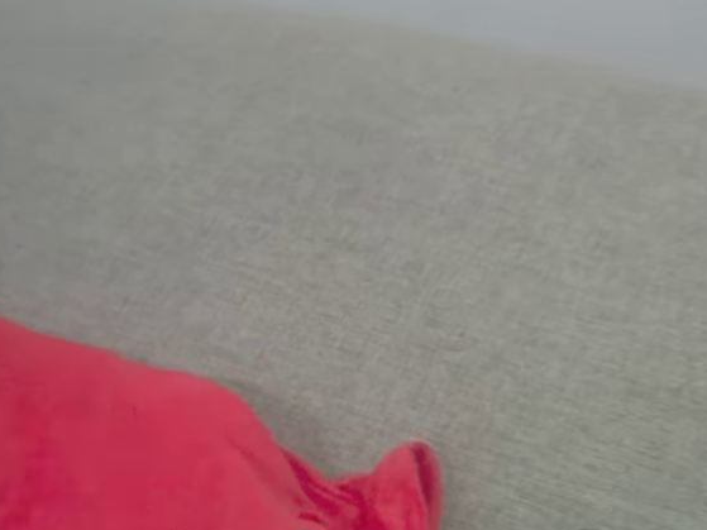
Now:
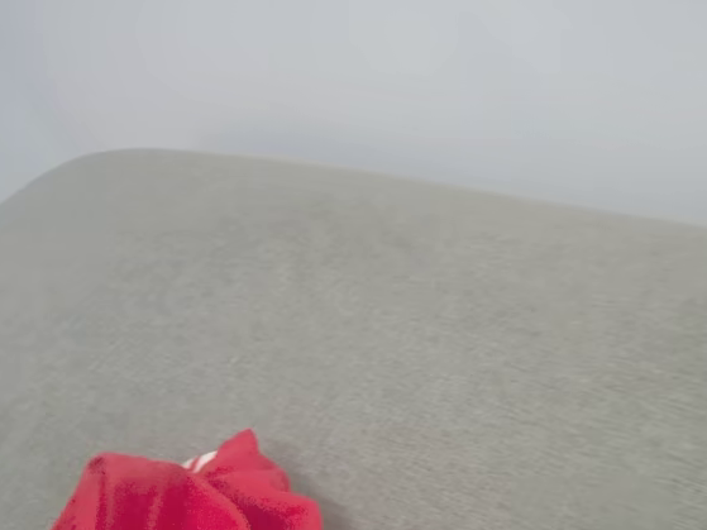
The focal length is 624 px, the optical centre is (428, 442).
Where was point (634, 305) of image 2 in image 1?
[237, 127]
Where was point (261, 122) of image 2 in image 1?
out of view
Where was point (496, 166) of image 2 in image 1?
out of view
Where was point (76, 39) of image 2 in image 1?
out of view
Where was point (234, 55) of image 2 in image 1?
out of view
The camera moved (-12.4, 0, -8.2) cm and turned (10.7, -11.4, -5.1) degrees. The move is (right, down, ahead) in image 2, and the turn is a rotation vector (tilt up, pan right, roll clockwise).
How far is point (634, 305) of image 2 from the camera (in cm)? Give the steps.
Same point in image 1: (237, 127)
Lens distortion: small
Corrected for the turn = (237, 127) rotated by (-10.7, 11.4, 5.1) degrees = (396, 261)
Parallax in x = 396 − 634 = -238 px
Pixels from centre = 396 − 428 = -32 px
Depth = (focal length × move right − pixels from centre × move ahead) / parallax = (624 × (-12.4) − (-32) × (-8.2)) / (-238) = (-7737.6 − 262.4) / (-238) = -8000 / (-238) = 33.6 cm
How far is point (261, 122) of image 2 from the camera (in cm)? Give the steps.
Same point in image 1: out of view, so can't triangulate
Estimated depth ≈ 66.7 cm
